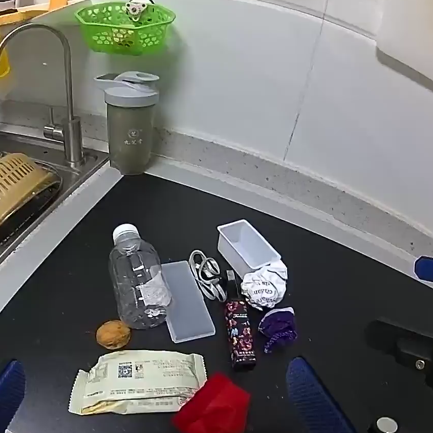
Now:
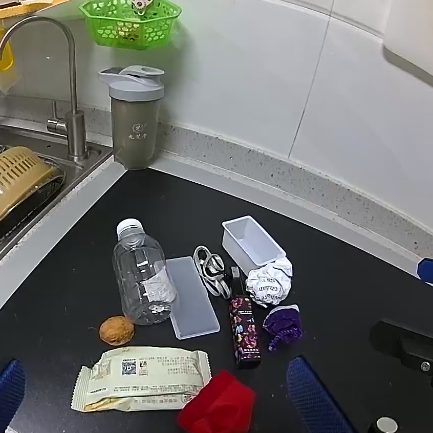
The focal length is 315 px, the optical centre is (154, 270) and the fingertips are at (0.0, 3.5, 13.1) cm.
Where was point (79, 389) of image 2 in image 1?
[76, 393]
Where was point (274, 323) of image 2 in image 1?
[269, 326]
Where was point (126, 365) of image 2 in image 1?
[122, 368]
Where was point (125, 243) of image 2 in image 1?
[121, 248]
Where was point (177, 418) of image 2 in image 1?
[173, 420]
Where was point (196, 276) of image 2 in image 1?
[191, 280]
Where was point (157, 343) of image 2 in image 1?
[153, 347]
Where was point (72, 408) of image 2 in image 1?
[69, 411]
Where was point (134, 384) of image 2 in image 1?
[131, 387]
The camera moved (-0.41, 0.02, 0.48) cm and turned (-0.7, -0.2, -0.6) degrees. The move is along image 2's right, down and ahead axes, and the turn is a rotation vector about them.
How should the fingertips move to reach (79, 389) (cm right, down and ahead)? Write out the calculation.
In image 1: (76, 393)
Lens distortion: too large to triangulate
Depth: about 27.7 cm
Right of the camera: about -7.1 cm
Down from the camera: about 11.3 cm
From the fingertips = (right, down, depth) - fingertips = (-7.1, 11.3, 27.7) - (0.0, 3.5, 13.1) = (-7.1, 7.8, 14.6) cm
If I closed now, would that point be between the fingertips? no
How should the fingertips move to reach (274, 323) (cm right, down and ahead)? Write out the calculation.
In image 1: (269, 326)
Lens distortion: small
Corrected for the turn = (269, 326) rotated by (0.7, 0.2, 0.6) degrees = (269, 323)
Shift in x = 269 - 274 = -5 px, too small to triangulate
Depth: about 33.1 cm
Right of the camera: about 13.5 cm
Down from the camera: about 5.9 cm
From the fingertips = (right, down, depth) - fingertips = (13.5, 5.9, 33.1) - (0.0, 3.5, 13.1) = (13.5, 2.4, 20.0) cm
If I closed now, would that point be between the fingertips? no
